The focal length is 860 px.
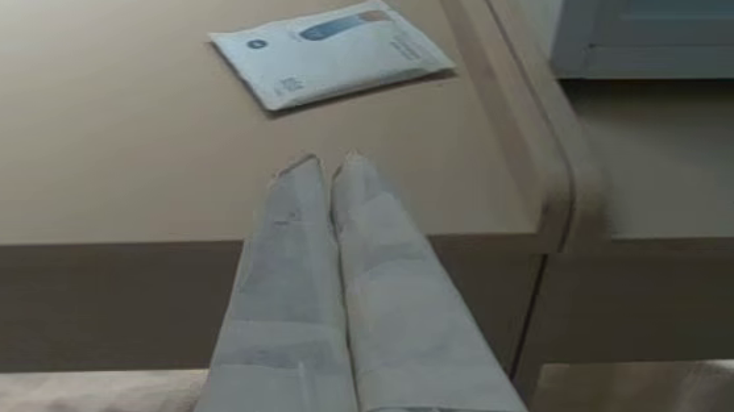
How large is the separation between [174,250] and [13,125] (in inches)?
5.41

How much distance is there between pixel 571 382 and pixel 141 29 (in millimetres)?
482

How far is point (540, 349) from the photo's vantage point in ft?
1.599

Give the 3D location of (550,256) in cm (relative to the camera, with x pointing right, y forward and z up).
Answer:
(8.6, 43.2, -2.5)

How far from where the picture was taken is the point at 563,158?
425 mm

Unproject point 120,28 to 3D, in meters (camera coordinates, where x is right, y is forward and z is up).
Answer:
(-0.161, 0.551, 0.116)

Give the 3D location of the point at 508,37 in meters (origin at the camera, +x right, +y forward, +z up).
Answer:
(0.078, 0.514, 0.096)

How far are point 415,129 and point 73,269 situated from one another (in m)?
0.197

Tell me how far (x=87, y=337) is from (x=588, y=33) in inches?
12.23

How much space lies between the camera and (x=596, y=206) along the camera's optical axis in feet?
1.357

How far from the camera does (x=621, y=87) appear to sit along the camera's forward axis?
1.719ft

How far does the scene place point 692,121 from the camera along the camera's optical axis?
50.2 centimetres

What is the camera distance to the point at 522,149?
0.436m

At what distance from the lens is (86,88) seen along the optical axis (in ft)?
1.612

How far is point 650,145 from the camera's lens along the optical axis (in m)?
0.483

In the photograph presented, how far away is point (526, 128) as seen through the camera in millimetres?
441

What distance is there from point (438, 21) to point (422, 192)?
0.182 meters

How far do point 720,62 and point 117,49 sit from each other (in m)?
0.350
